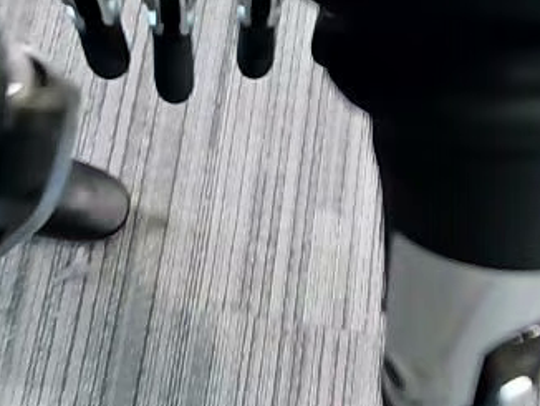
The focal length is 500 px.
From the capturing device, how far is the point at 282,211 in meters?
0.49

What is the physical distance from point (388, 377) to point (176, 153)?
38.7cm

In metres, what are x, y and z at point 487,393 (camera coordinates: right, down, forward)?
(0.032, 0.028, 0.079)

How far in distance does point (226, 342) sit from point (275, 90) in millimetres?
247

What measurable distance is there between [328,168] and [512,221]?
0.45 metres

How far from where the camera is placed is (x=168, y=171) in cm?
45.3

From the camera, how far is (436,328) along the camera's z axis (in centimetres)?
7.3

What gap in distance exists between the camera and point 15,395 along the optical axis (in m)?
0.39

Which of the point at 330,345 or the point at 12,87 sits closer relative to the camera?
the point at 12,87

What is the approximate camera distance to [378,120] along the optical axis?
62 mm

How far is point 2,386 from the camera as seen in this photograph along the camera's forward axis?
1.270 ft

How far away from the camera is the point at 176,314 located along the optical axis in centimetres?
43.9

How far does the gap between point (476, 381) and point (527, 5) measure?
0.192 feet

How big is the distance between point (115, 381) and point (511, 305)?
0.41m

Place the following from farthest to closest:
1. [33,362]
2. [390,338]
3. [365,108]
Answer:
[33,362] > [390,338] > [365,108]

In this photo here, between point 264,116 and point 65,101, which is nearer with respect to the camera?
point 65,101

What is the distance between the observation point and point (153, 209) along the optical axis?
44.4cm

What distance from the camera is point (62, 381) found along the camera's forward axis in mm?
402

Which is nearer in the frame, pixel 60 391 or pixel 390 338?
pixel 390 338

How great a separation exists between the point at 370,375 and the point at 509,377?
0.44 m

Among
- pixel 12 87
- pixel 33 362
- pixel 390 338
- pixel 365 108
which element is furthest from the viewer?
pixel 33 362

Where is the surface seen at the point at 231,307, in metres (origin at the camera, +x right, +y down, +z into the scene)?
(-0.036, 0.094, 0.457)

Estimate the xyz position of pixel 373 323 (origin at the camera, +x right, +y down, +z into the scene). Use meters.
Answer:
(0.099, 0.116, 0.502)
